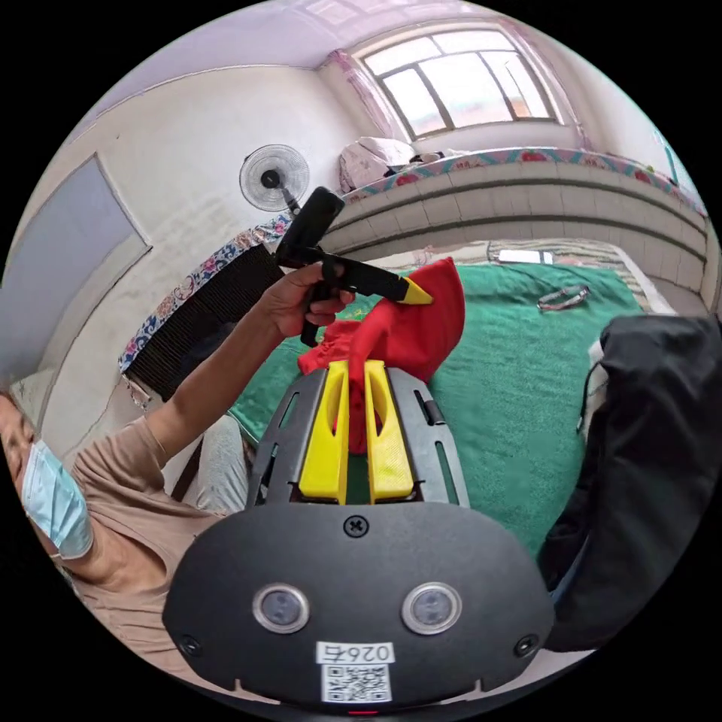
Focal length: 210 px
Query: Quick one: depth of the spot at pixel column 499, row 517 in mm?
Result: approximately 208mm
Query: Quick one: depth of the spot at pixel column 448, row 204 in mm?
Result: approximately 1030mm
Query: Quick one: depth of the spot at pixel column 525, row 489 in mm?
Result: approximately 214mm
